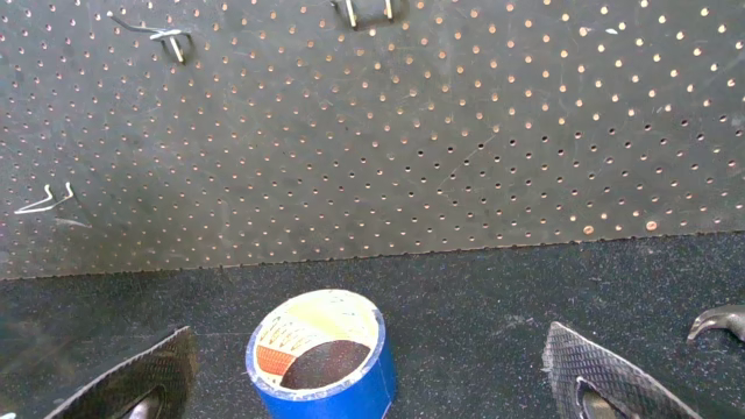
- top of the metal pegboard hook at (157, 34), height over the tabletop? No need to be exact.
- Around 23 centimeters.
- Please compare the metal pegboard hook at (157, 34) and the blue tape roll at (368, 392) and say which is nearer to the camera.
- The blue tape roll.
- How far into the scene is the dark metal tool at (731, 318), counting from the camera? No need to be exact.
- Around 25 centimeters.
